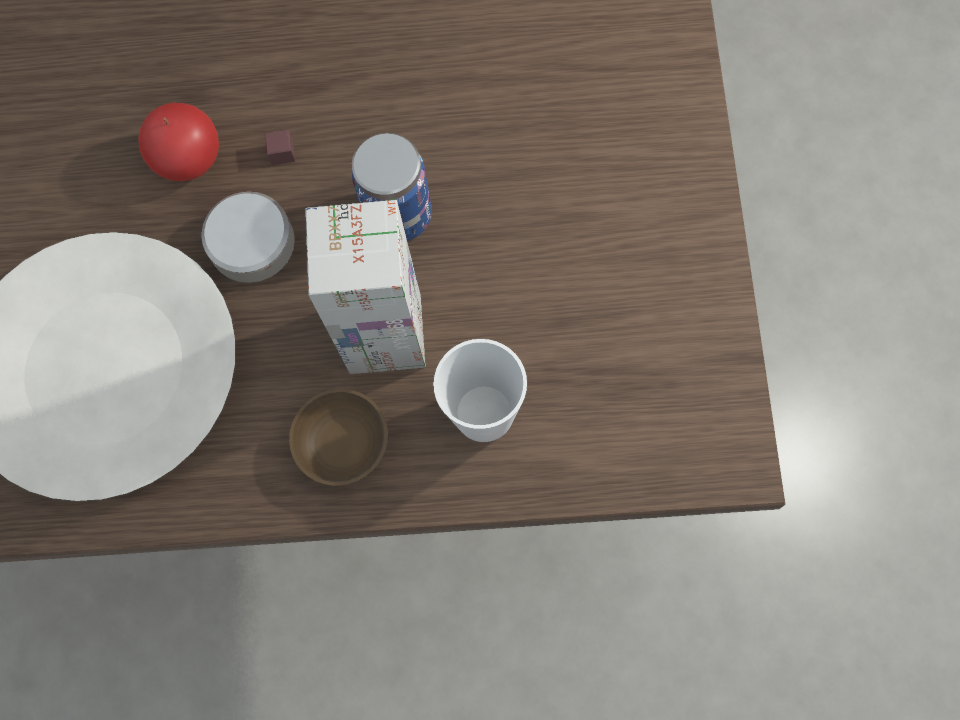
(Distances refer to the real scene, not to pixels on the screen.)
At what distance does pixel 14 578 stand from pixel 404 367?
1185mm

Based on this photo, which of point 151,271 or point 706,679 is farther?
point 706,679

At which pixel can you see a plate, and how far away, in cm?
(108, 365), 104.4 cm

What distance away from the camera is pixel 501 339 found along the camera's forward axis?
1.04m

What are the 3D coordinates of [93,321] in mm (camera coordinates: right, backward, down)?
(-376, -1058, -37)

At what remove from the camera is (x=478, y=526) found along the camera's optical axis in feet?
3.27

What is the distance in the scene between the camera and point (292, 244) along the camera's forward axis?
3.503ft

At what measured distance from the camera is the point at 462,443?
3.322 ft

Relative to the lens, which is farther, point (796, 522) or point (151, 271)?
point (796, 522)

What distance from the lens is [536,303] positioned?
41.39 inches

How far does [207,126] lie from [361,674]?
3.495 ft

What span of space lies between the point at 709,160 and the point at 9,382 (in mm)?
715

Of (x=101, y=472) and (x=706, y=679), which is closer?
(x=101, y=472)

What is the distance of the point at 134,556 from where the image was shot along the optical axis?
6.191 ft

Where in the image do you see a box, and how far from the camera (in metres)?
[365,285], 0.834 metres

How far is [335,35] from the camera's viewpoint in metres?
1.15

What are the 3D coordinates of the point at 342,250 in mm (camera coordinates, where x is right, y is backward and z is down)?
(-106, -843, -85)

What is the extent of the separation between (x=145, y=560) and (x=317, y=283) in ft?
3.98

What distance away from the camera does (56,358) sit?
104.8 centimetres
